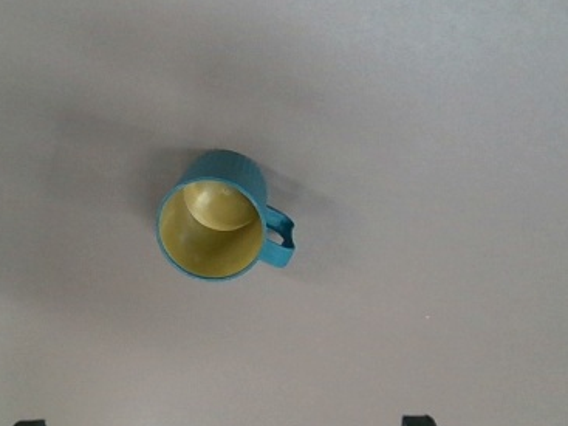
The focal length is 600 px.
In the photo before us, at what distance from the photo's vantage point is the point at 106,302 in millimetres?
559

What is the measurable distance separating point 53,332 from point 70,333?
1.7 cm

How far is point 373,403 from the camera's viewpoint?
586 mm

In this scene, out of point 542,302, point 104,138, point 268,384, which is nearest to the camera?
point 104,138

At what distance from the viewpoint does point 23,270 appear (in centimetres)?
55.0

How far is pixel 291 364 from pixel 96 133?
0.916 feet

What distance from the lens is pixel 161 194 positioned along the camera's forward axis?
0.522 metres

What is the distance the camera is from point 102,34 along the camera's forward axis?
0.478 m

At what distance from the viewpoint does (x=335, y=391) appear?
583 mm

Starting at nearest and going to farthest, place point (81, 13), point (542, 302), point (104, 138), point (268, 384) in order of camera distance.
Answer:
1. point (81, 13)
2. point (104, 138)
3. point (542, 302)
4. point (268, 384)

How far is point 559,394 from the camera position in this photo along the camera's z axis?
0.576 metres

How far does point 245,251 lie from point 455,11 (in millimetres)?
247

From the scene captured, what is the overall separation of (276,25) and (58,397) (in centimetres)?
42.0

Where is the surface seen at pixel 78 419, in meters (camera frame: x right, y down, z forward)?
(-0.211, 0.211, 0.604)

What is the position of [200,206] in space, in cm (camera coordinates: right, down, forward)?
(-7.2, -0.5, 51.6)

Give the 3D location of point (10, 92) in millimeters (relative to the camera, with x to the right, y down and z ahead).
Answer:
(-231, -102, 495)

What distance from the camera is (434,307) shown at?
0.550 meters

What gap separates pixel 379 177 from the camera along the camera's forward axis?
510 millimetres

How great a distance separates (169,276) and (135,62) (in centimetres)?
19.2

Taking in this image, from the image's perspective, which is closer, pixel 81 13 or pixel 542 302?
pixel 81 13

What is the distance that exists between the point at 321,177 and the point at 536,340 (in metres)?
0.253

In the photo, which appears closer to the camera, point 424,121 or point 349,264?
point 424,121

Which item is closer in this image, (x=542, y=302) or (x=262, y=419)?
(x=542, y=302)
